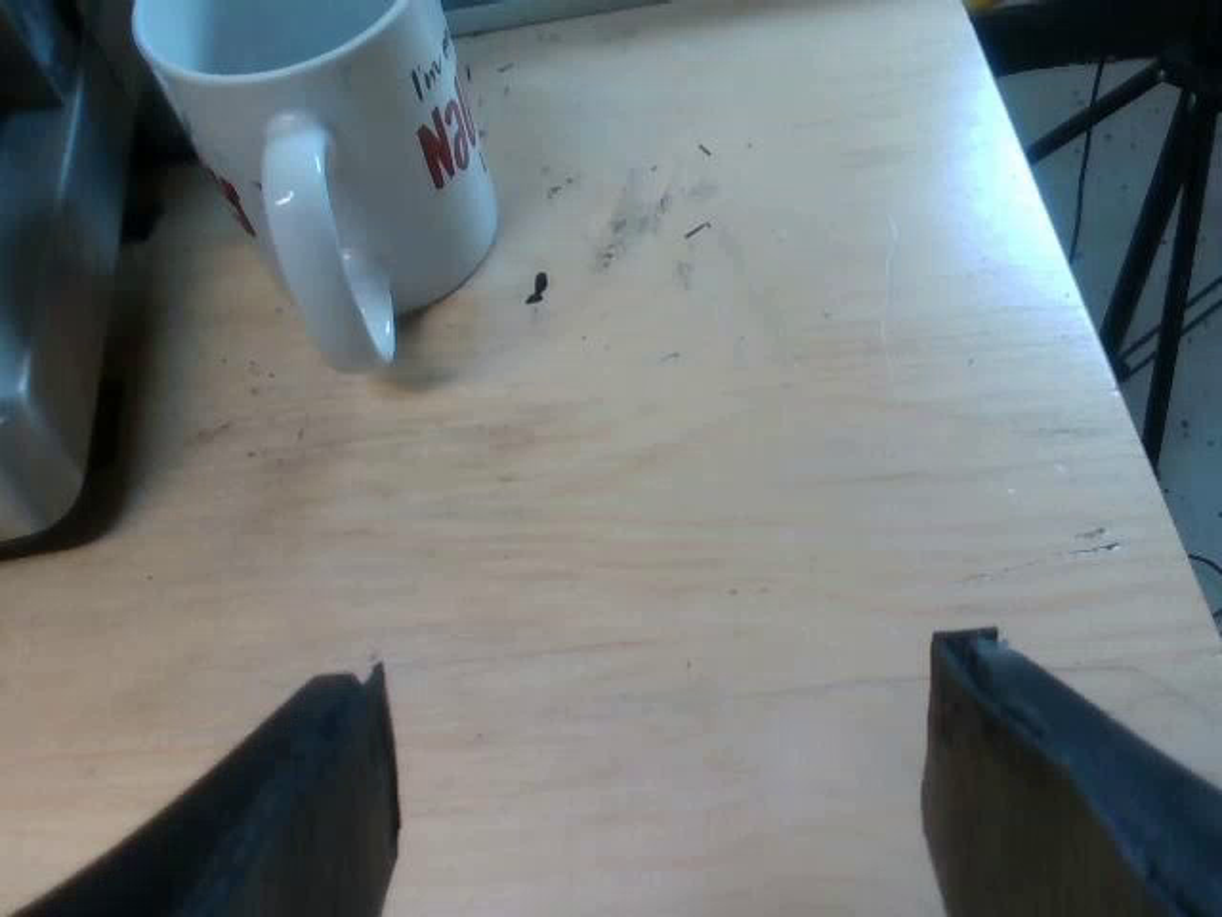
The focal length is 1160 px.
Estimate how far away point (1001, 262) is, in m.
0.357
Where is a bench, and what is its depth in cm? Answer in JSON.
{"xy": [764, 438], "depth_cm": 33.4}
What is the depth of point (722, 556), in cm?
31.5
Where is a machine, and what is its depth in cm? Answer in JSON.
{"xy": [46, 289], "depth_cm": 33.2}
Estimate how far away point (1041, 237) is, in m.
0.361
